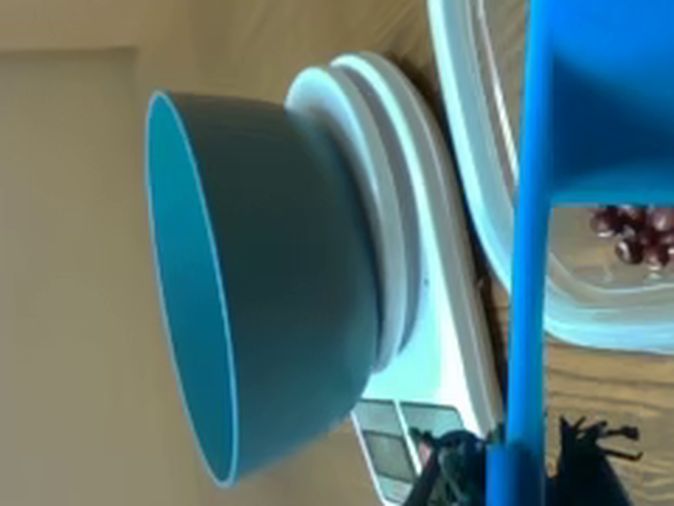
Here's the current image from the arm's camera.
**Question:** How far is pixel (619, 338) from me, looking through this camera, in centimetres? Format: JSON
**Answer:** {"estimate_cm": 16.5}

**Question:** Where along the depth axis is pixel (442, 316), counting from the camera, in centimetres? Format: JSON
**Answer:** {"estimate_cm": 36.9}

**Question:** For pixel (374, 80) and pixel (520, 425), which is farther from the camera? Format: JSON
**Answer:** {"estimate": "pixel (374, 80)"}

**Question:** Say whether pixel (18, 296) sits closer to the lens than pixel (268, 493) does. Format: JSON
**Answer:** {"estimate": false}

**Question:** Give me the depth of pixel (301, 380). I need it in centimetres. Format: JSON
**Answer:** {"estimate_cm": 35.6}

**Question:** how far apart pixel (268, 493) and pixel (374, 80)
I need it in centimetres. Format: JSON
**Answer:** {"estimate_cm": 51.7}

